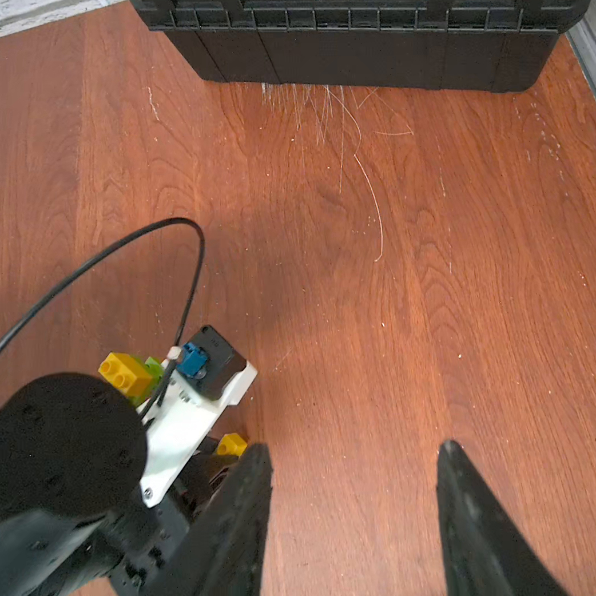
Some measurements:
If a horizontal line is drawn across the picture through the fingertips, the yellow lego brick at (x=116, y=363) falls above it.
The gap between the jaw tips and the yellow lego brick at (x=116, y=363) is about 0.239 m.
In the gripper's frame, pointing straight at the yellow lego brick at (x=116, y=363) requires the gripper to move down.
